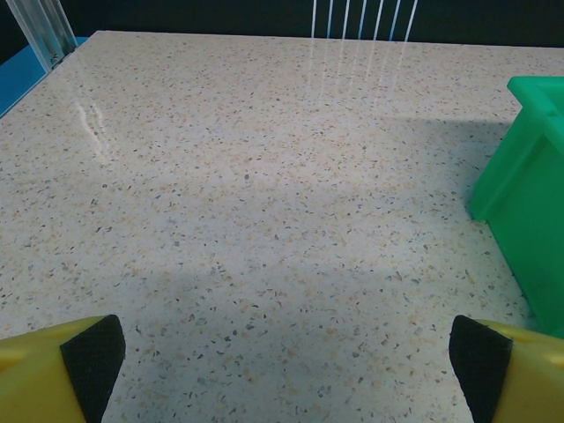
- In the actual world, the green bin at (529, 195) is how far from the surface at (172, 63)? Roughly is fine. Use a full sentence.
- distance from the green bin at (529, 195) to the surface at (172, 63) is roughly 34 cm
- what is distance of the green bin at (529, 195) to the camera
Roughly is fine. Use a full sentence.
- In camera coordinates, the green bin at (529, 195) has a depth of 18 cm.
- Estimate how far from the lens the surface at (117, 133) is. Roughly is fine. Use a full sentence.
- The distance from the camera to the surface at (117, 133) comes out to 28 cm.
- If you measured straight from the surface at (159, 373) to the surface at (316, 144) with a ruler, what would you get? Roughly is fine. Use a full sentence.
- In the real scene, the surface at (159, 373) and the surface at (316, 144) are separated by 19 cm, point to point.
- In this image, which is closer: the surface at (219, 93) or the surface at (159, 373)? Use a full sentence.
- Of the surface at (219, 93) and the surface at (159, 373), the lower depth value goes to the surface at (159, 373).
